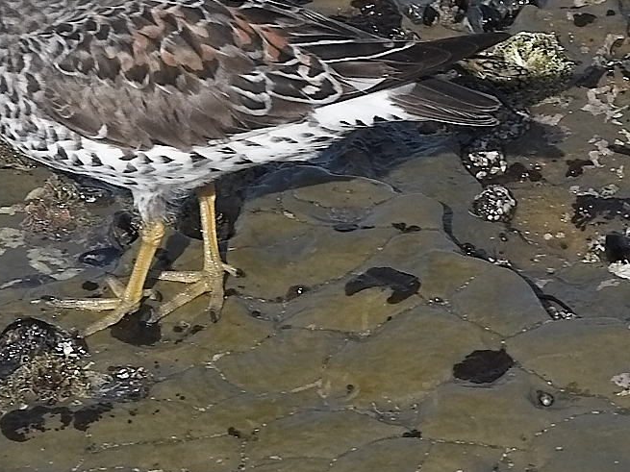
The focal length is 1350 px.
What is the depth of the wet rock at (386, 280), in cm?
602.7
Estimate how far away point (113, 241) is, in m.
6.750
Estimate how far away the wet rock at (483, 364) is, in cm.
552.3
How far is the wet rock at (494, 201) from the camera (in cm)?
655.9
